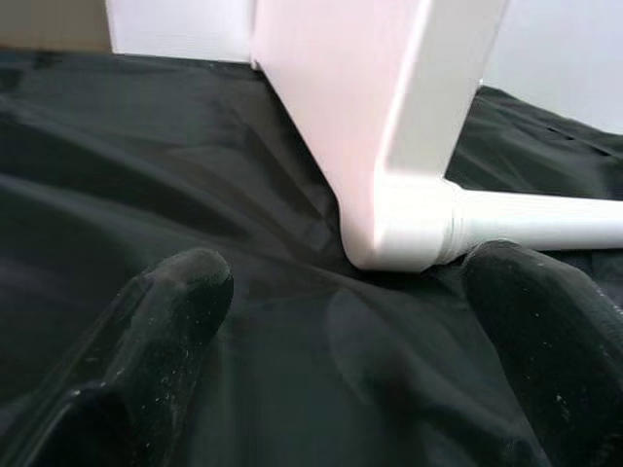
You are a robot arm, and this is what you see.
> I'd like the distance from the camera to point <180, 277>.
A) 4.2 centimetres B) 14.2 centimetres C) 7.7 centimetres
C
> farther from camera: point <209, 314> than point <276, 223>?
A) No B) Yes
A
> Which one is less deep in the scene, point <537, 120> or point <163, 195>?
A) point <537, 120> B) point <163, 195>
B
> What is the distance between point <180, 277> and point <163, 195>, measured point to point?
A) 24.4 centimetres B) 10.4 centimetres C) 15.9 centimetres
C
